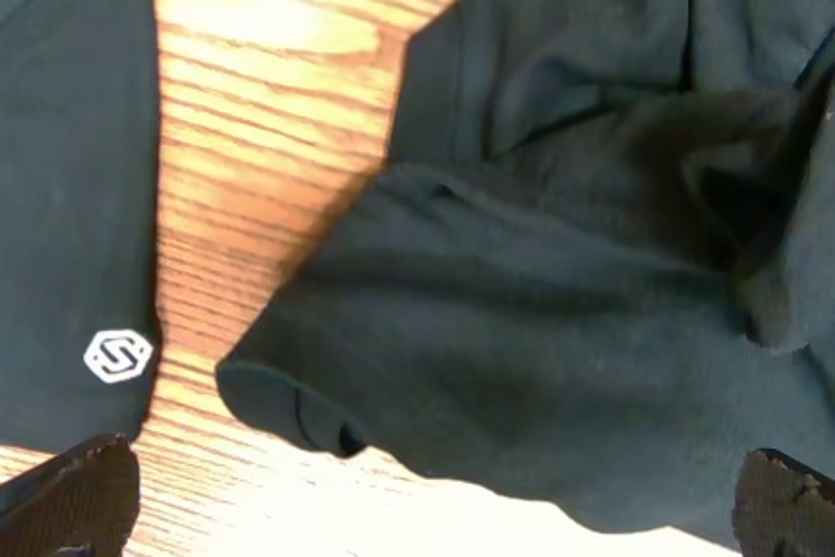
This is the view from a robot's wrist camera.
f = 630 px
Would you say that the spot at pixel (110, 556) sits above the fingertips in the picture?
no
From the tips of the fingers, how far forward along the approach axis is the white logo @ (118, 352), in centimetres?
9.9
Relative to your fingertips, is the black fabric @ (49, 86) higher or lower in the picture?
higher
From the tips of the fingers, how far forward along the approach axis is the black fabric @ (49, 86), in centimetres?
13.7
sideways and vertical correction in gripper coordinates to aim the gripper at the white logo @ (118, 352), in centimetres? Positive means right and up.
[-10.6, -4.9]
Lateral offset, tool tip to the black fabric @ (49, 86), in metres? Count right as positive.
-0.129
